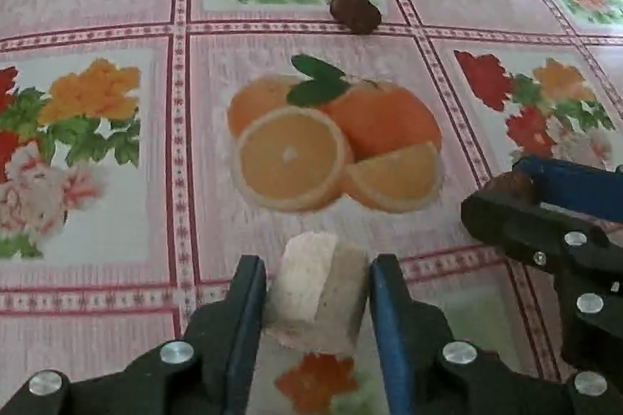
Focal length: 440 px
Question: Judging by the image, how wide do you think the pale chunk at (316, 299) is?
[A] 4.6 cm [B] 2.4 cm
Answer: B

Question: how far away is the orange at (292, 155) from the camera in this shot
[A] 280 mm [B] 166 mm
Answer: B

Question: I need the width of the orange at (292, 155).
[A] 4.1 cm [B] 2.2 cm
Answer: A

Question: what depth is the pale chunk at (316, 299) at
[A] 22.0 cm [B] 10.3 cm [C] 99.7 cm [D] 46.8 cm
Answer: B

